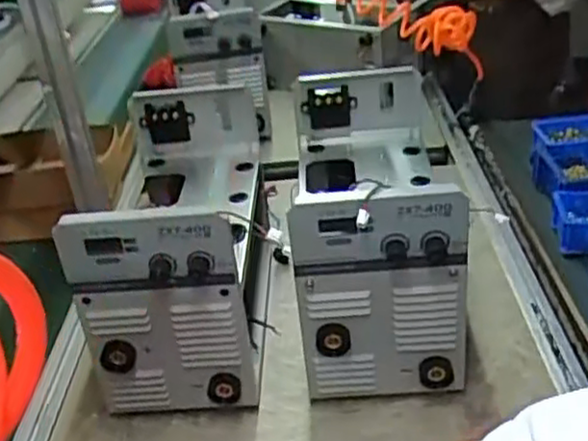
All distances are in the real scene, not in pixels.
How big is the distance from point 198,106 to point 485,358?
21.06 inches

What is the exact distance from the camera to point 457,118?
1512 mm

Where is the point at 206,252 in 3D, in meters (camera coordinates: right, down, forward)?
(-0.090, 0.033, 0.734)

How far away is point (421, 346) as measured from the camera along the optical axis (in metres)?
0.79

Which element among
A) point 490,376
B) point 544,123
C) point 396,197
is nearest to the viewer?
point 396,197

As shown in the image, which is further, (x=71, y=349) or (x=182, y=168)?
(x=182, y=168)

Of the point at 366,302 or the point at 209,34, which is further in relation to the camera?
the point at 209,34

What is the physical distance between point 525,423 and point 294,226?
0.44 meters

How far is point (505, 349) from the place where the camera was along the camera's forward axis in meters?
0.89

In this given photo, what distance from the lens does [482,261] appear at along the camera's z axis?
1.05m

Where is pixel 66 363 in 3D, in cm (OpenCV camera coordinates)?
(-25.7, 16.2, 80.6)

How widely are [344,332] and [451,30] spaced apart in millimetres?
695

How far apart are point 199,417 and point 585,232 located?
57.0 cm

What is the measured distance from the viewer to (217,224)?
0.72 m

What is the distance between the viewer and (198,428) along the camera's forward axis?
842 mm

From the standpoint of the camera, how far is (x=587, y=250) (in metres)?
1.00

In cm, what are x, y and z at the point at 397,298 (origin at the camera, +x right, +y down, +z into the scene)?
(11.0, 8.2, 75.9)

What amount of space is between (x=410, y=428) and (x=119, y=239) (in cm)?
38.4

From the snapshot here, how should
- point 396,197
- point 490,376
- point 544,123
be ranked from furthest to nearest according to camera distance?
point 544,123
point 490,376
point 396,197

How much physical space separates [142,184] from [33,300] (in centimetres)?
93.8

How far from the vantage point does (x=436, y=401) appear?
82.7 cm

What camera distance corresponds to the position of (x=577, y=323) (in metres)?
0.95

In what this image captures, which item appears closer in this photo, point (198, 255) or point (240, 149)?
point (198, 255)
